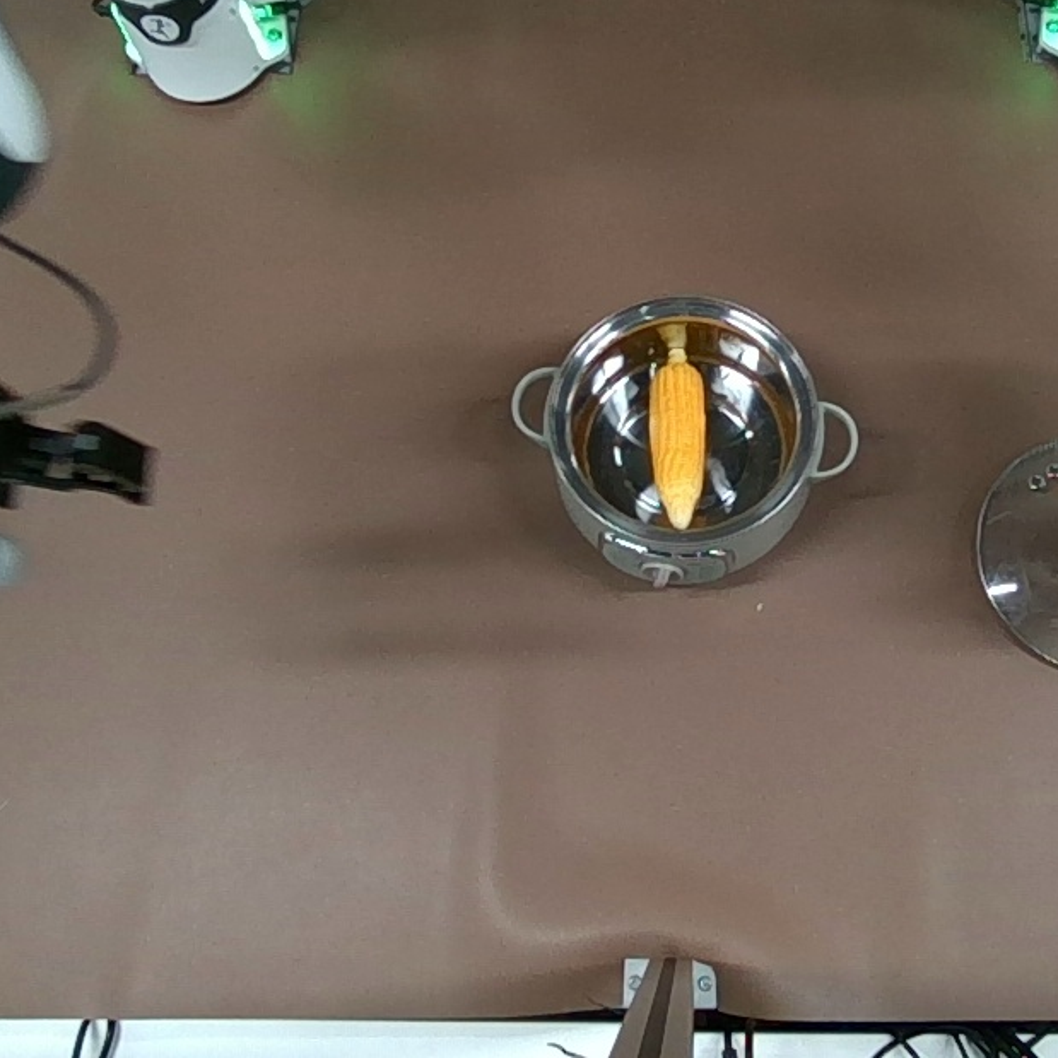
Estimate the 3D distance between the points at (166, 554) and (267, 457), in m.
0.133
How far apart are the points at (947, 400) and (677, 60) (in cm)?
49.7
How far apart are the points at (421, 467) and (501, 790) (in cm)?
32.4
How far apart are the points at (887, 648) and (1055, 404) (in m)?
0.307
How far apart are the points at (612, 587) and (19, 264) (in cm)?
73.7
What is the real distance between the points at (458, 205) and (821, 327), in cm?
41.3
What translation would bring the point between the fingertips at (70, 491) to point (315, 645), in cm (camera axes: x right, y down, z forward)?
6.5, 15.8, 31.6
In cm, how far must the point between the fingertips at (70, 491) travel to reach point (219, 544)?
36.9
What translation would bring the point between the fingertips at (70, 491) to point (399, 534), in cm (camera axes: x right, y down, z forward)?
13.5, 5.7, 35.2
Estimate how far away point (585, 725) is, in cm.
103.7
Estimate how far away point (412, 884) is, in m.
0.989
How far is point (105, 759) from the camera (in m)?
1.038
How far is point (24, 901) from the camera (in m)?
0.990
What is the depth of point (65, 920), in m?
0.983
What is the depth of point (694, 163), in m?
1.228
